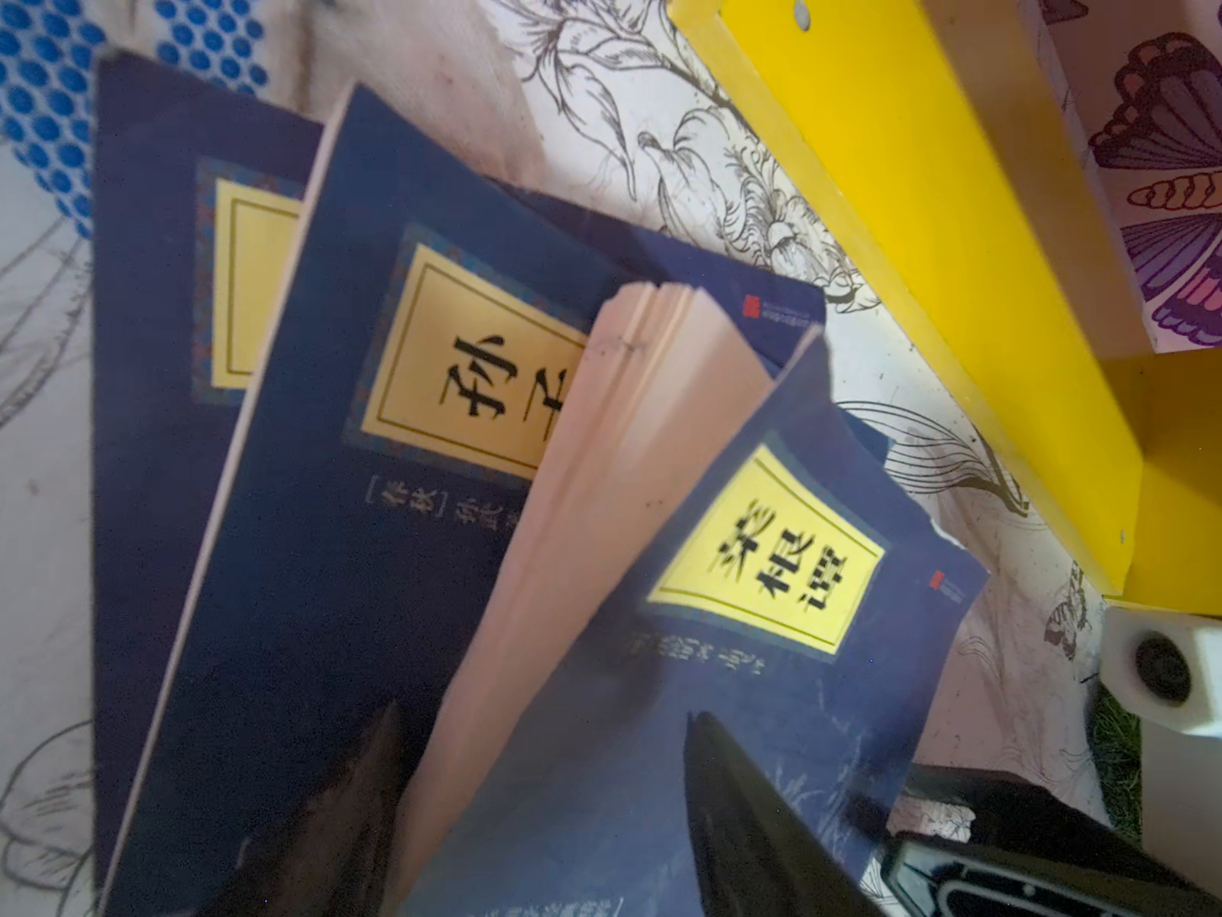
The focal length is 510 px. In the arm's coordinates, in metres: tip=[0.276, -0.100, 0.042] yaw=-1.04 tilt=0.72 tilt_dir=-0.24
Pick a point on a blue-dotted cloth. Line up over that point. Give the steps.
Blue-dotted cloth: pixel (34, 79)
Going straight down, the gripper lands at: (534, 745)
Error right in the picture ~ -0.074 m
Error up in the picture ~ 0.104 m
Picture right, in the arm's axes = (cos(yaw), sin(yaw)) = (cos(-1.04), sin(-1.04)) = (0.506, -0.862)
Picture up, in the arm's axes = (-sin(yaw), cos(yaw)) = (0.862, 0.506)
Move = error right * picture right + error up * picture up = -0.074 * (0.506, -0.862) + 0.104 * (0.862, 0.506) = (0.052, 0.116) m
Target = tip + move = (0.276, -0.100) + (0.052, 0.116) = (0.328, 0.016) m
Length of the move = sqrt(0.052**2 + 0.116**2) = 0.127 m
Lined up already (within 0.02 m)? 0.127 >= 0.02, so no
